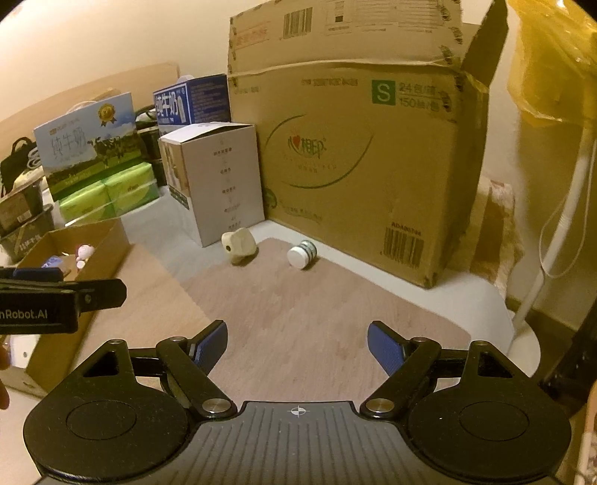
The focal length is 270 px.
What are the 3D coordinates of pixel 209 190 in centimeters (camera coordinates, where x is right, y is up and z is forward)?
(-13.8, 10.5, 41.1)

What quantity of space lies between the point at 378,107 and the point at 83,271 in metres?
0.436

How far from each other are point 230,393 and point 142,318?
0.168 meters

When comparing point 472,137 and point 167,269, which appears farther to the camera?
point 167,269

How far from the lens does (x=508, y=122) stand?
568 millimetres

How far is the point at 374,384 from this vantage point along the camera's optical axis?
24.2 centimetres

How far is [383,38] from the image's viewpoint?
21.8 centimetres

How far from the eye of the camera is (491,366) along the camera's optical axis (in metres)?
0.069

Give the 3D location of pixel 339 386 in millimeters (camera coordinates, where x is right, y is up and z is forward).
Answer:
(40, -123, 245)

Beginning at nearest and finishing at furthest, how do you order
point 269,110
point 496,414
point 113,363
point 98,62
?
point 496,414, point 113,363, point 269,110, point 98,62

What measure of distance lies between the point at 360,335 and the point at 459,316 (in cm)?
13.0

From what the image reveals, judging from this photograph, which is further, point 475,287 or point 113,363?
point 475,287

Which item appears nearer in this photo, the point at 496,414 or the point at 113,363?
the point at 496,414

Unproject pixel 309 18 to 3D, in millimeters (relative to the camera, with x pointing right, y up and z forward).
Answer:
(14, 308, 260)

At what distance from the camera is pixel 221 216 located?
1.467 feet

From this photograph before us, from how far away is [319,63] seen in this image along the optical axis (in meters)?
0.283

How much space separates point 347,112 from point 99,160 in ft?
1.967

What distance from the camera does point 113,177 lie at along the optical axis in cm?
55.2

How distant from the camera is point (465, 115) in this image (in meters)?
0.226

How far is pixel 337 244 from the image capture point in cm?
41.7

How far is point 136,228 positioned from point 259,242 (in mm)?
292

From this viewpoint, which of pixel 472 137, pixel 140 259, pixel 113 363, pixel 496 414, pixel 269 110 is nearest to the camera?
pixel 496 414

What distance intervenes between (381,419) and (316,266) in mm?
342
